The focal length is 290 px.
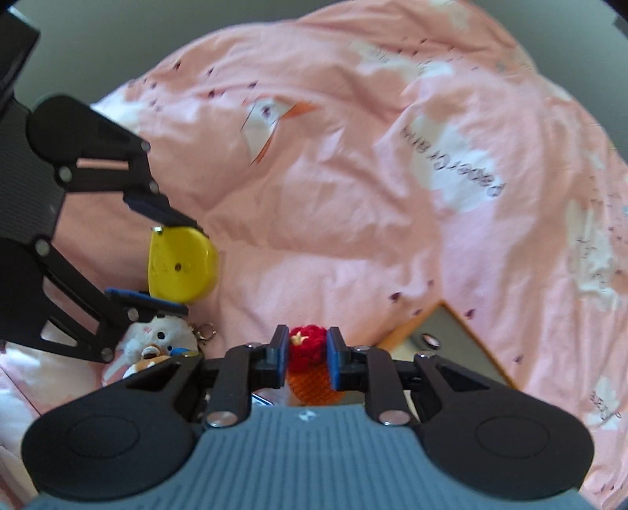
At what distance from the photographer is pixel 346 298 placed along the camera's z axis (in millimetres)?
310

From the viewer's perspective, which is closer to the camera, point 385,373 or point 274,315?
point 385,373

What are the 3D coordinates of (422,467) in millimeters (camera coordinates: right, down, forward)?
(20, 37, 41)

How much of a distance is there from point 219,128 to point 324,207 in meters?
0.16

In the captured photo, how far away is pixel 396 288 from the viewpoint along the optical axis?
1.057ft

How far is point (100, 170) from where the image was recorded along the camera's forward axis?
0.12 metres

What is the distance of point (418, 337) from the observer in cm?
21.5

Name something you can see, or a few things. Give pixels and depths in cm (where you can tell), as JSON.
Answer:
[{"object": "tape measure", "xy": [182, 267], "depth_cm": 17.5}, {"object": "pink quilt", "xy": [353, 195], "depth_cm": 34.7}, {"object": "small crocheted toy", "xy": [308, 345], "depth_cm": 12.7}, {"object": "box", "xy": [429, 340]}, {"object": "white plush keychain", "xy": [156, 339]}]

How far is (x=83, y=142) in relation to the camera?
11.1cm

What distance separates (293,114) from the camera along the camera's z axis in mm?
356

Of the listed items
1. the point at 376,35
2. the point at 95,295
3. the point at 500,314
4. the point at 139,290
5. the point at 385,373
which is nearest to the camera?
the point at 385,373

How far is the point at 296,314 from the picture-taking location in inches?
11.70

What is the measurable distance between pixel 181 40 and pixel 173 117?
111.5cm

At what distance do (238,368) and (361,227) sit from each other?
0.912ft

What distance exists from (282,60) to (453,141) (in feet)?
0.94

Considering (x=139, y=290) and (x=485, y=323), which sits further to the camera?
(x=485, y=323)

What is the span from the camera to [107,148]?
125 mm

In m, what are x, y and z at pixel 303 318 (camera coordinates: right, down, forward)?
(-0.006, 0.056, 0.297)
